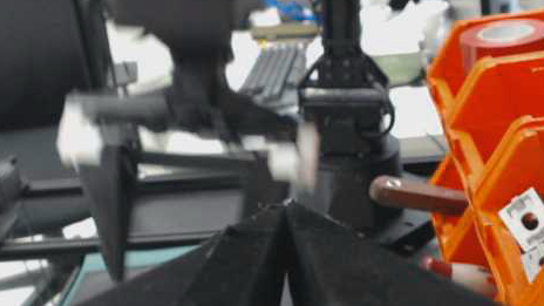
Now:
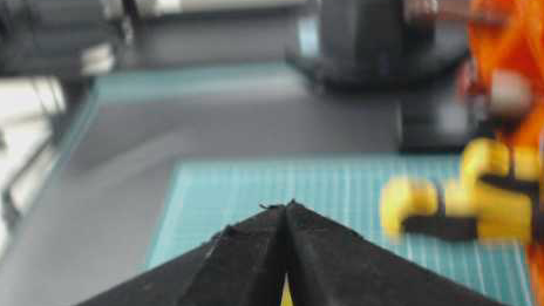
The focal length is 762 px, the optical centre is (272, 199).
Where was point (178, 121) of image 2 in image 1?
hidden
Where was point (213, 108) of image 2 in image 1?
hidden
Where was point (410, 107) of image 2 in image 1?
hidden
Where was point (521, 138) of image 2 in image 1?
out of view
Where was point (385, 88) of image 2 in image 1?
hidden
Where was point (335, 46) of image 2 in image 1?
hidden
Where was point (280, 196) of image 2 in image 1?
out of view
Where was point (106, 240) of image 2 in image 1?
out of view
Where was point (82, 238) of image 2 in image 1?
out of view
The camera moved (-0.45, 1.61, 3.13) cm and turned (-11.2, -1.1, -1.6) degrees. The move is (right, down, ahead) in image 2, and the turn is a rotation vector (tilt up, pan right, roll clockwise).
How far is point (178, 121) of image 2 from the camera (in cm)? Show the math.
Match in image 1: hidden, so can't triangulate
Estimated depth ≈ 72.6 cm
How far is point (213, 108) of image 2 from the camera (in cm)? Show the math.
Match in image 1: hidden, so can't triangulate
Estimated depth ≈ 74.0 cm
